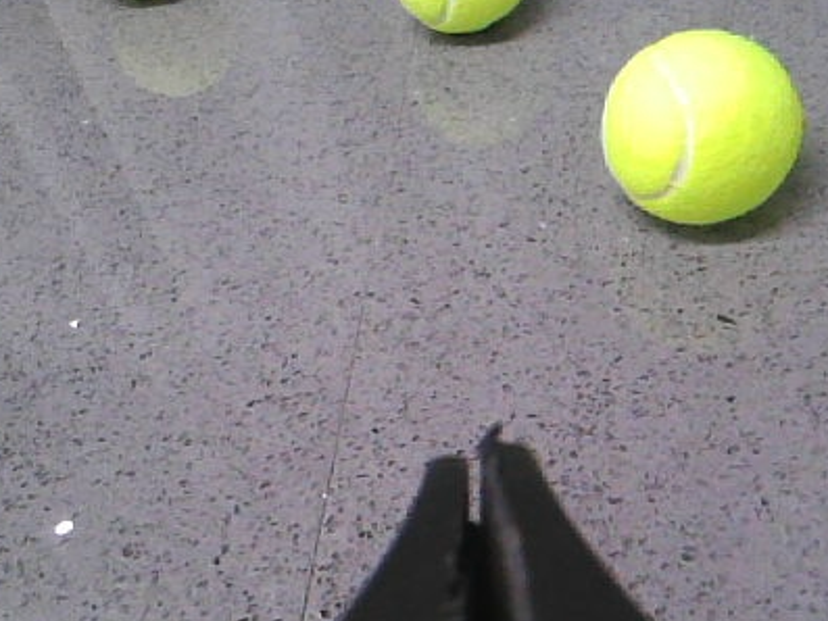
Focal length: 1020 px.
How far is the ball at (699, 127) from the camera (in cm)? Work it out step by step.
Physical size ≈ 6.6 cm
Endpoints: (603, 127), (804, 127)
Apparent size = 804 - 603 = 201 px
Distance = focal length × physical size / apparent size = 1020 × 6.6 / 201 = 33.5 cm
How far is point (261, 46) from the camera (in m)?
0.52
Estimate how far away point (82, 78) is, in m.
0.52
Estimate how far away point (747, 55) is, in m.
0.34
